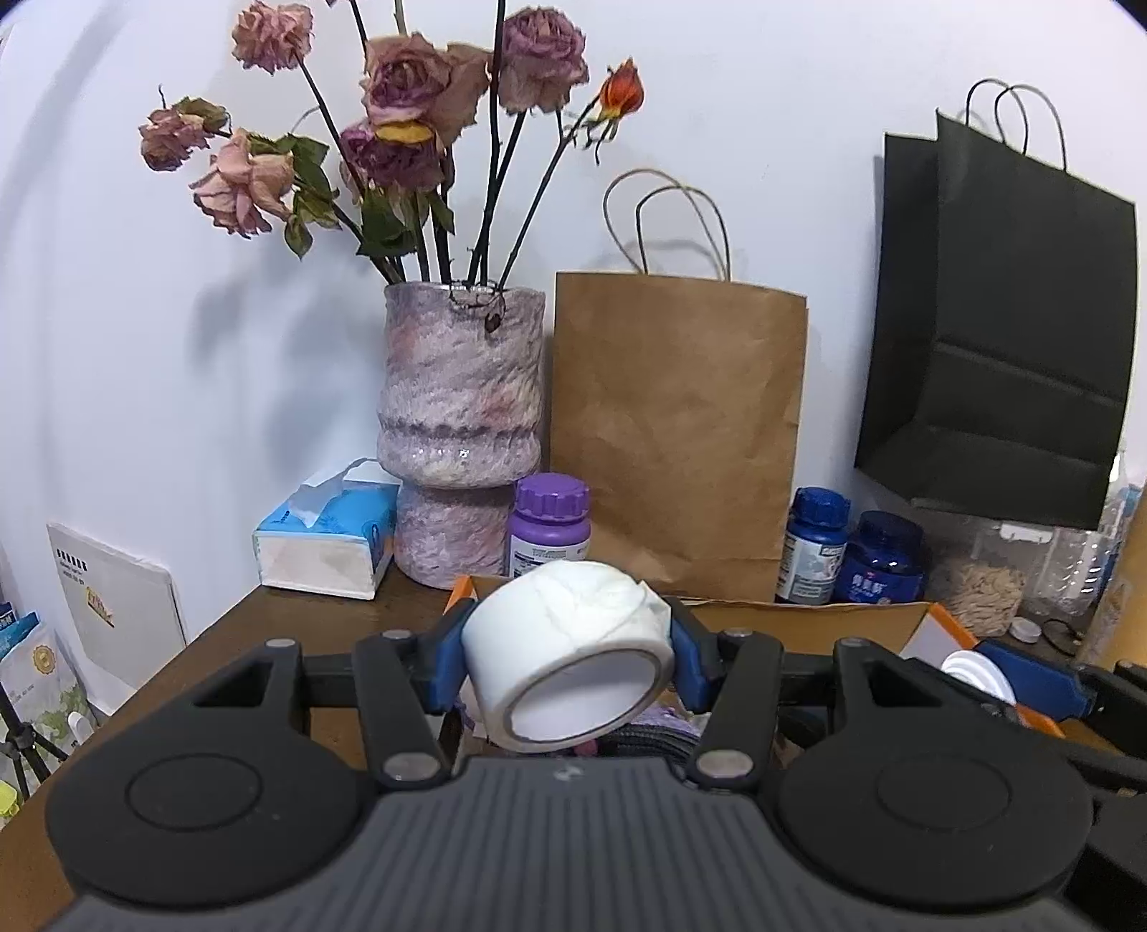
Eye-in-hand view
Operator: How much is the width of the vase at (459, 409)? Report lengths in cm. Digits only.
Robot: 12.0
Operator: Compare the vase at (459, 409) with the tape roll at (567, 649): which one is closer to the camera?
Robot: tape roll
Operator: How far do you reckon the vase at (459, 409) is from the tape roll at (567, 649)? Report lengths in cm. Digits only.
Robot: 28.2
